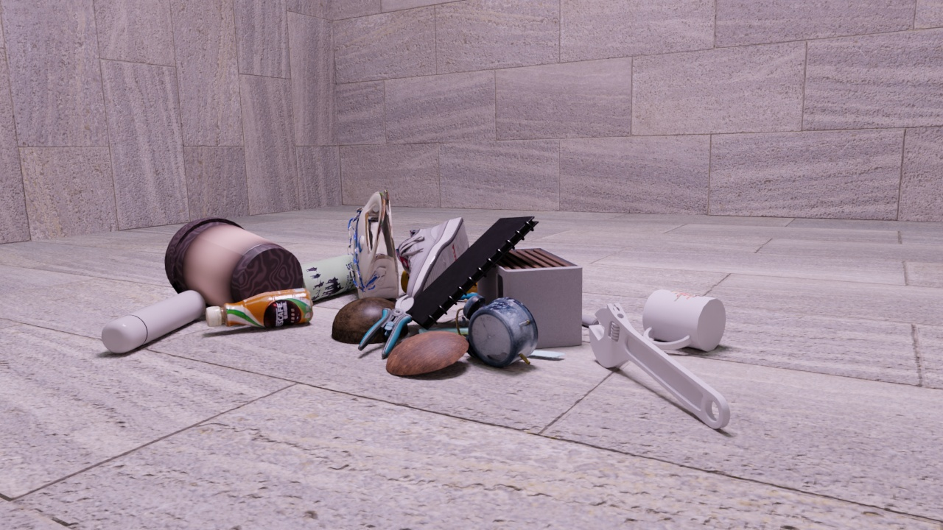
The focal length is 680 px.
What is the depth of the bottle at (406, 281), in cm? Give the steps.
Edges: (400, 279), (477, 293)
Actual size across the line of sight ≈ 15.4 cm
Size in pixels = √((477 − 400)² + (293 − 279)²) = 78 px
Depth = focal length × actual size ÷ size in pixels = 680 × 15.4 ÷ 78 = 134.3 cm
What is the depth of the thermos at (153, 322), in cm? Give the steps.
Edges: (103, 343), (204, 300)
Actual size across the line of sight ≈ 17.6 cm
Size in pixels = √((204 − 103)² + (343 − 300)²) = 110 px
Depth = focal length × actual size ÷ size in pixels = 680 × 17.6 ÷ 110 = 108.8 cm
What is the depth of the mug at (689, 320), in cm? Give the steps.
Edges: (642, 320), (726, 320)
Actual size across the line of sight ≈ 11.9 cm
Size in pixels = 726 − 642 = 84 px
Depth = focal length × actual size ÷ size in pixels = 680 × 11.9 ÷ 84 = 96.3 cm
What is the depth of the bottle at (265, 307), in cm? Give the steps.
Edges: (206, 318), (312, 304)
Actual size across the line of sight ≈ 17.8 cm
Size in pixels = √((312 − 206)² + (318 − 304)²) = 107 px
Depth = focal length × actual size ÷ size in pixels = 680 × 17.8 ÷ 107 = 113.1 cm
